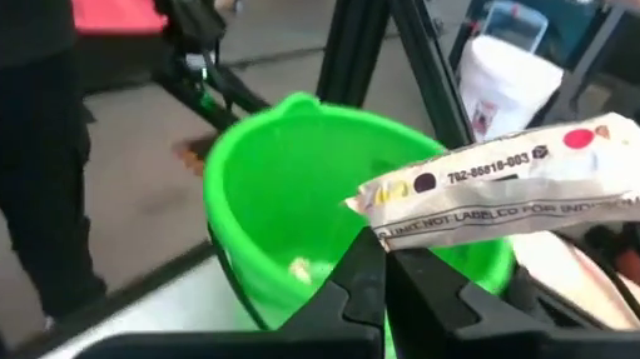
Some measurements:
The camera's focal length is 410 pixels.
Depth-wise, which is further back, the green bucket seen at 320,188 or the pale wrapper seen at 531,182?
green bucket

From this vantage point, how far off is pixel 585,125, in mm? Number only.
82

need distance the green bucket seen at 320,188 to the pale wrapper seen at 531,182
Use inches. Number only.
8.7

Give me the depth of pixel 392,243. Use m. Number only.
0.093

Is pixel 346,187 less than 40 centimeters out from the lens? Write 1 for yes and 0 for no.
1

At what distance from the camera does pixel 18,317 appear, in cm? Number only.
107.5

